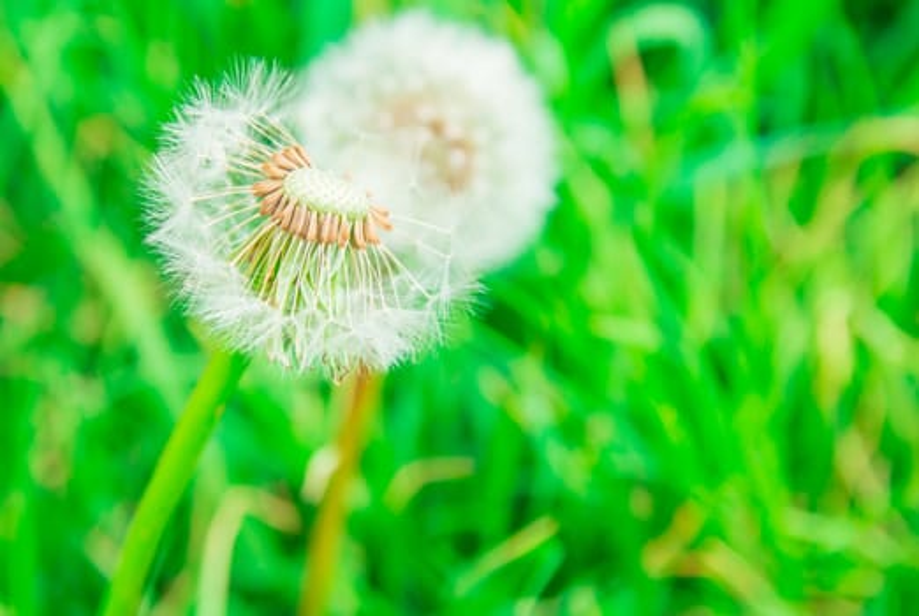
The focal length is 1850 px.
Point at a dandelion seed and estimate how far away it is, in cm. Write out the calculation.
Position in the image: (289, 236)
Edges: (169, 127), (416, 352)
Apparent span = √((416 - 169)² + (352 - 127)²) = 334 px
Physical span ≈ 4.3 cm
Depth = focal length × physical span / apparent span = 1850 × 4.3 / 334 = 23.8 cm
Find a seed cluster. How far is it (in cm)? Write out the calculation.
Position in the image: (317, 203)
Edges: (261, 169), (379, 236)
Apparent span = √((379 - 261)² + (236 - 169)²) = 136 px
Physical span ≈ 1.6 cm
Depth = focal length × physical span / apparent span = 1850 × 1.6 / 136 = 21.8 cm
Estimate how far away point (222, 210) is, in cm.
24.8
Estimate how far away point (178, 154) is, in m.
0.244
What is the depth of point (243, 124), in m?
0.257
